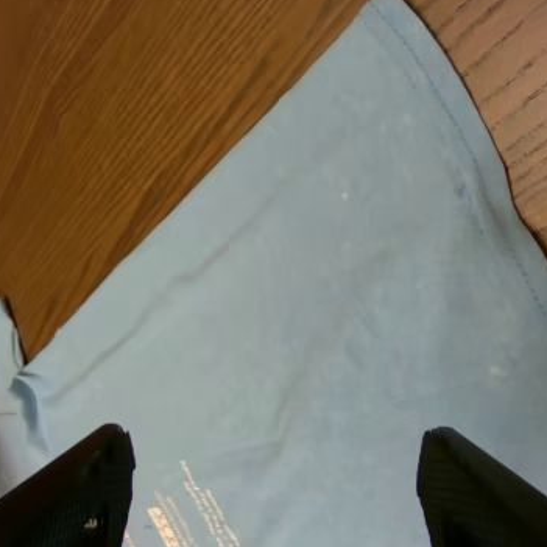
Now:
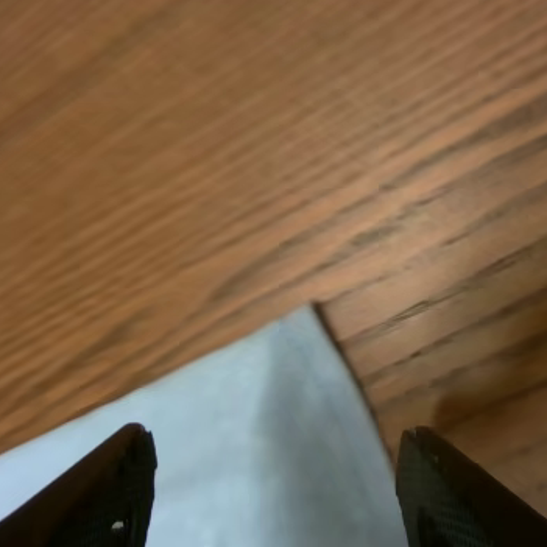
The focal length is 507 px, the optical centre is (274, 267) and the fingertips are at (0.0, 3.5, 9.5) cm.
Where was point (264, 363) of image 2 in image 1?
[366, 49]
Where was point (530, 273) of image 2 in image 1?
out of view
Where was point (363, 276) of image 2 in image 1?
out of view
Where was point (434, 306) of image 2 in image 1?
out of view
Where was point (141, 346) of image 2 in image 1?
[278, 69]
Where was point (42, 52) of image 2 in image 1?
out of view
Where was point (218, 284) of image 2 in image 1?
out of view
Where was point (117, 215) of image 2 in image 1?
out of view
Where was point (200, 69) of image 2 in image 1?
out of view
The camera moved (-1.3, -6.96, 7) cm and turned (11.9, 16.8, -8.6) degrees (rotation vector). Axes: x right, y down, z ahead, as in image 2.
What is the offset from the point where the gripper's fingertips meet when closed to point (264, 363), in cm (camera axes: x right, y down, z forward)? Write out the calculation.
Same point in image 1: (366, 49)
Lens distortion: small
Corrected for the turn = (366, 49) rotated by (-11.9, -16.8, 8.6) degrees = (237, 172)
Disparity in y = 172 - 363 = -191 px
Pixels from centre = 172 - 267 = -95 px
Depth = (focal length * move down - pixels from centre * move ahead) / disparity = (507 * (-6.96) - (-95) * 7) / (-191) = (-3528.72 - (-665)) / (-191) = -2863.72 / (-191) = 15.0 cm
Right of the camera = (x - centre x) * depth / focal length = (264 - 274) * 15.0 / 507 = -0.3 cm
Down from the camera = (y - centre y) * depth / focal length = (363 - 267) * 15.0 / 507 = 2.8 cm
From the fingertips = (right, down, depth) - fingertips = (-0.3, 2.8, 15.0) - (0.0, 3.5, 9.5) = (-0.3, -0.7, 5.5) cm
Is that point where the fingertips would close? no
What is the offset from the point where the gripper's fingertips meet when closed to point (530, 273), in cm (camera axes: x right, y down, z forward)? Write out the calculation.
Same point in image 1: out of view, so can't triangulate
Depth by eye ≈ 12.1 cm
Right of the camera = (x - centre x) * depth / focal length = (530 - 274) * 12.1 / 507 = 6.1 cm
Down from the camera = (y - centre y) * depth / focal length = (273 - 267) * 12.1 / 507 = 0.1 cm
From the fingertips = (right, down, depth) - fingertips = (6.1, 0.1, 12.1) - (0.0, 3.5, 9.5) = (6.1, -3.4, 2.6) cm
Is that point where the fingertips would close? no
